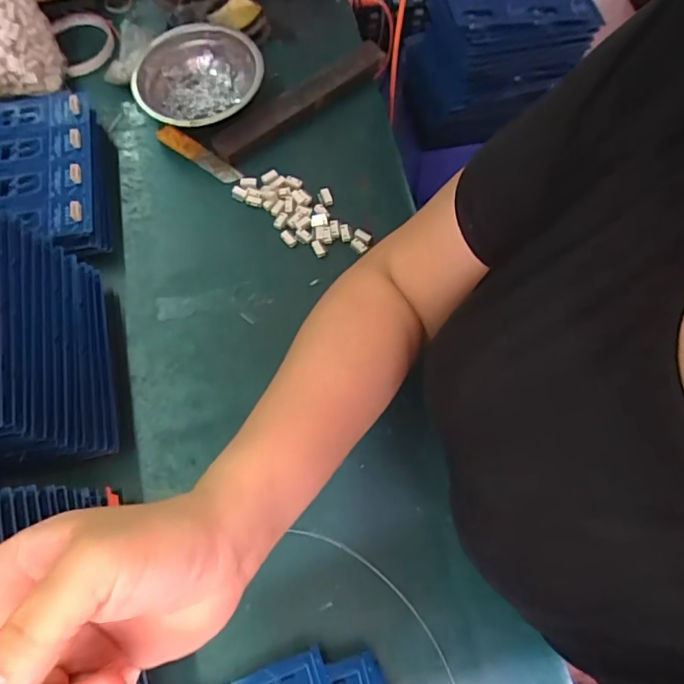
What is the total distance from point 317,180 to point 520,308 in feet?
1.075

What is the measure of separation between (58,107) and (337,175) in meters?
0.280

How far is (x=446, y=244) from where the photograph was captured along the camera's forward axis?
30.9 centimetres

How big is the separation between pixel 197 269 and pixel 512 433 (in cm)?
34.6

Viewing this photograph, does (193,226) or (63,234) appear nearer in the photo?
(63,234)

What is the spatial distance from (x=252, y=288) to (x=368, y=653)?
314 mm

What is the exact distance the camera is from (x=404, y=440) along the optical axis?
0.422 m

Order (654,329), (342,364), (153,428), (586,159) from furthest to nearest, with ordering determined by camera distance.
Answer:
(153,428) → (342,364) → (586,159) → (654,329)

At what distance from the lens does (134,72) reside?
1.800 ft

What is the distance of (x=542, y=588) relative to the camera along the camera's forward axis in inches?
9.26

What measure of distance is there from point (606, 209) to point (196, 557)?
21.8 cm

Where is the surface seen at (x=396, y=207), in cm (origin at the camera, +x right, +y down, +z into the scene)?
(5.3, -13.0, 51.0)

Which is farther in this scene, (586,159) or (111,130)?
(111,130)

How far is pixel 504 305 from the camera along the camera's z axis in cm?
25.9

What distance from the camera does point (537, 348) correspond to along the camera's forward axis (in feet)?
0.793

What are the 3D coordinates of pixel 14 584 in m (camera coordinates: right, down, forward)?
(-0.121, 0.090, 0.192)

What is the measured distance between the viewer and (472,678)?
0.373 m

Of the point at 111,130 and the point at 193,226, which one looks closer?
the point at 193,226

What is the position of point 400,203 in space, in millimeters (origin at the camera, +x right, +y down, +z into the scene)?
(56, -134, 510)

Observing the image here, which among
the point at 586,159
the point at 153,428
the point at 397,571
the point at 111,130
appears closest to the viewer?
the point at 586,159

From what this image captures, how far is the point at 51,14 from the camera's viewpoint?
0.599 meters

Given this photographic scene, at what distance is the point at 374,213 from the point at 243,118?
0.542 ft

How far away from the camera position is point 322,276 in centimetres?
49.1
